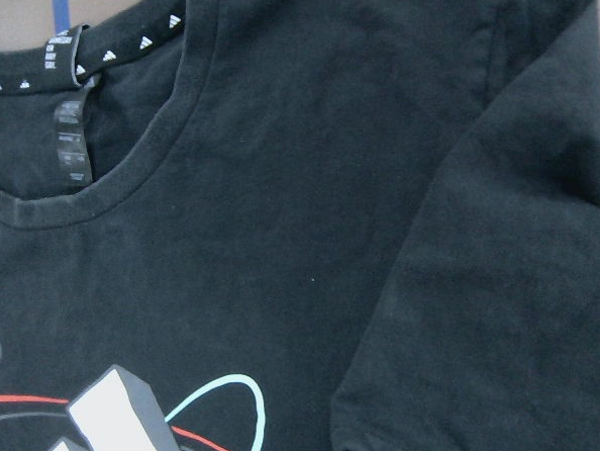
Comparing point (3, 97) with point (374, 273), the nearer to the camera is point (374, 273).
Of point (102, 73) and point (406, 290), the camera is farther from point (102, 73).
distance from point (3, 97) to point (374, 273) is roughly 22.9 cm
In camera coordinates, point (72, 42) has a depth of 24.4 cm.
From the lens, point (146, 415) is about 23.4 cm away.
